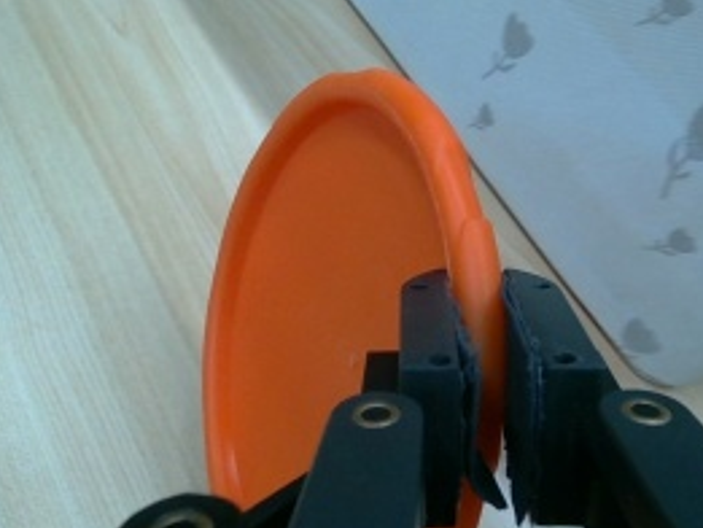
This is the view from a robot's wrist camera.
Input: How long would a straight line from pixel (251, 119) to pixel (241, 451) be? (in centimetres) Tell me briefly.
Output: About 17.3 centimeters, straight-line.
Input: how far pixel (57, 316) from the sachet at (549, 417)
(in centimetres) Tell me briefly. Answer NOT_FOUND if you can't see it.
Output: NOT_FOUND
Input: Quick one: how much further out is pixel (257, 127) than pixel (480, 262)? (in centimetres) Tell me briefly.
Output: Around 21.2 centimeters deeper.
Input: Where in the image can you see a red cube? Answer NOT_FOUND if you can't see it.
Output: NOT_FOUND
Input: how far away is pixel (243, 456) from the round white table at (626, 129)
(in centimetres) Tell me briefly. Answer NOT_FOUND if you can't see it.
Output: NOT_FOUND
